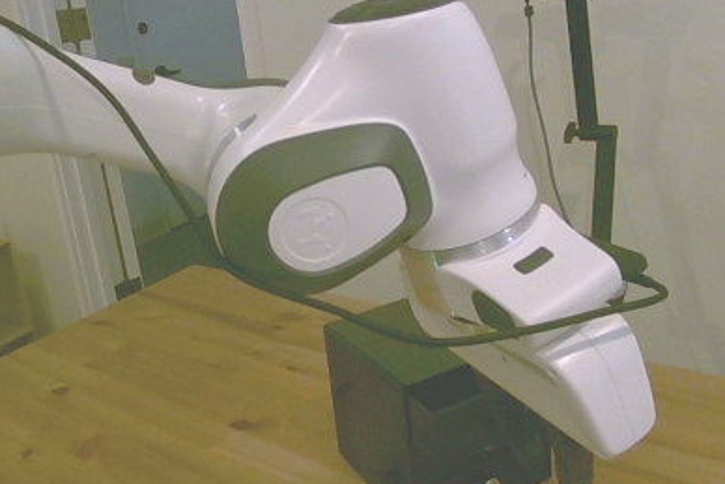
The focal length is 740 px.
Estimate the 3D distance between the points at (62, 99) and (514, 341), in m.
0.28
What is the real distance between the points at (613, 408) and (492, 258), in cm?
9.3
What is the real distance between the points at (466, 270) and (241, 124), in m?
0.14
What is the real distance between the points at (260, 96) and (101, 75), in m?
0.09
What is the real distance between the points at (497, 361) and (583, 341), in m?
0.09
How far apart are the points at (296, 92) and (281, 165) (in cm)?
4.4
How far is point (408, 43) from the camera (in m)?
0.36
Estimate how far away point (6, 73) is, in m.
0.38
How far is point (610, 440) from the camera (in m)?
0.37
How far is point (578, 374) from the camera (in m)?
0.36
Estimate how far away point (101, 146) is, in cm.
44.5
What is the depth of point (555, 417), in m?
0.41
